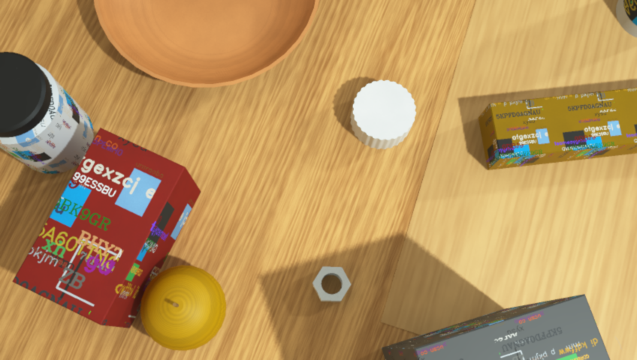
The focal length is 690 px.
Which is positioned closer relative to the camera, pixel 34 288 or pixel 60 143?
pixel 34 288

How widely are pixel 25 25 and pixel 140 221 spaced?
23.6cm

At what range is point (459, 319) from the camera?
539mm

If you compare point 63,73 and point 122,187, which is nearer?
point 122,187

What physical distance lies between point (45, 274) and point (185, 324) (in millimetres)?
99

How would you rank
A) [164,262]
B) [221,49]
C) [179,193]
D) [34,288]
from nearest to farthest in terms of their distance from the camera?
[34,288]
[179,193]
[164,262]
[221,49]

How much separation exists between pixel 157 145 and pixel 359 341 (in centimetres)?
22.6

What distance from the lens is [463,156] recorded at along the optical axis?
0.570 metres

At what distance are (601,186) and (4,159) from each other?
1.594ft

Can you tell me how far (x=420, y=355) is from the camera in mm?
378

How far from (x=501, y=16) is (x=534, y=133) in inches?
4.86

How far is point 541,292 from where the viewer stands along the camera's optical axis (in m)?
0.546

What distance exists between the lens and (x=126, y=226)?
1.540ft

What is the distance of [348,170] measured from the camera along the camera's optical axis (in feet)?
1.856

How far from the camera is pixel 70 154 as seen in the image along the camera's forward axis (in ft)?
1.745

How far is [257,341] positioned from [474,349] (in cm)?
20.4

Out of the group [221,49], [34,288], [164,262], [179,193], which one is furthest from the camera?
[221,49]

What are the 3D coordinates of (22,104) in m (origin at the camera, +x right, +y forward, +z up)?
(-0.195, 0.457, 0.050)

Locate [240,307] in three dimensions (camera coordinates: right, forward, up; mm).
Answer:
(-61, 538, -99)

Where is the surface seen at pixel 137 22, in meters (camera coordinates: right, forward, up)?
(-0.151, 0.579, 0.131)

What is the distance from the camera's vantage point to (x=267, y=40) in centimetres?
58.0

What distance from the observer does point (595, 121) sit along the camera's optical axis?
541 millimetres
